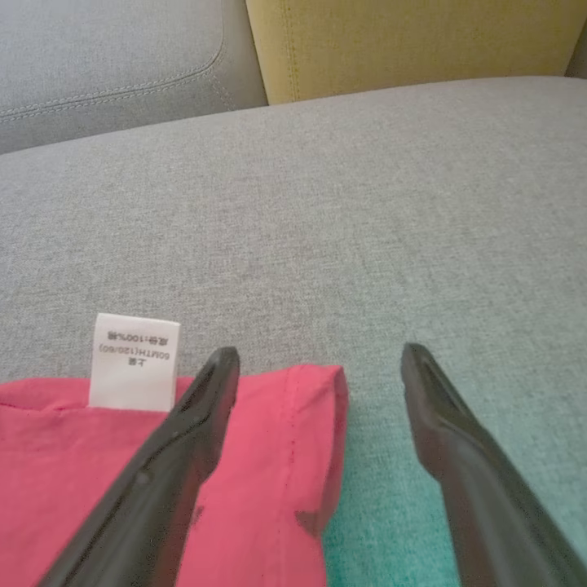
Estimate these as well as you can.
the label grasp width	3 cm
